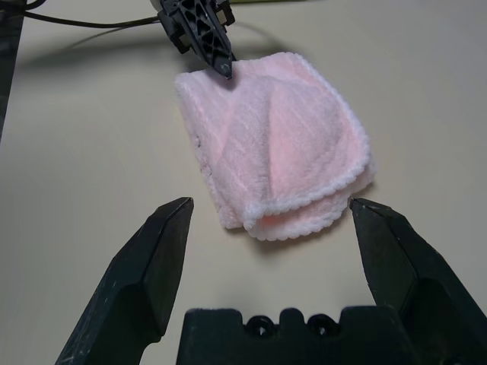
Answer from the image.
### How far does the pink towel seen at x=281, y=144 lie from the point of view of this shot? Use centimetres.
23.3 cm or so.

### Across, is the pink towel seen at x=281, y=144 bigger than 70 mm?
Yes

